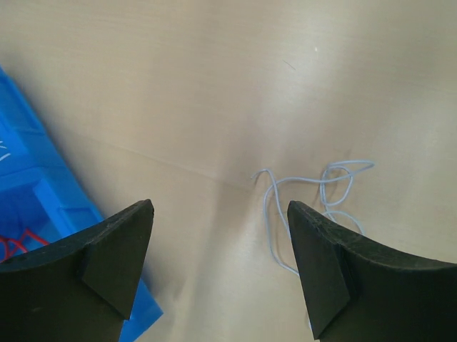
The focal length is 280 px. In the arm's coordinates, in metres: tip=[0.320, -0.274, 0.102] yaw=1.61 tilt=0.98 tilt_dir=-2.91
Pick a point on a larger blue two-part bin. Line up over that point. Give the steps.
Larger blue two-part bin: at (43, 199)
Where the gripper would land: (251, 200)
Error right in the picture ≈ -0.150 m
Error up in the picture ≈ 0.002 m
Picture right, in the arm's axes = (cos(yaw), sin(yaw)) = (cos(1.61), sin(1.61)) = (-0.039, 0.999)
Picture up, in the arm's axes = (-sin(yaw), cos(yaw)) = (-0.999, -0.039)
Move = error right · picture right + error up · picture up = -0.150 · (-0.039, 0.999) + 0.002 · (-0.999, -0.039) = (0.004, -0.150) m
New position = tip + move = (0.320, -0.274) + (0.004, -0.150) = (0.324, -0.424) m
Length of the move = √(0.004² + (-0.150)²) = 0.150 m
Already lined up (within 0.02 m)? 0.150 ≥ 0.02, so no
